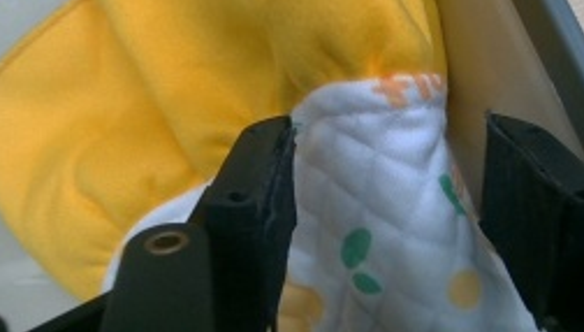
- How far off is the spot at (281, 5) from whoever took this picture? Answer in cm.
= 9.3
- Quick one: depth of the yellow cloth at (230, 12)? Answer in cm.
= 11.6
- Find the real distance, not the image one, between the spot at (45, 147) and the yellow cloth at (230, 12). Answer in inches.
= 3.1
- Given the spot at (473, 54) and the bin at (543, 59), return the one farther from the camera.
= spot at (473, 54)
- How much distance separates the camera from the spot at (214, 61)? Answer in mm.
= 132
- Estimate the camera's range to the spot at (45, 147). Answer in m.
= 0.158
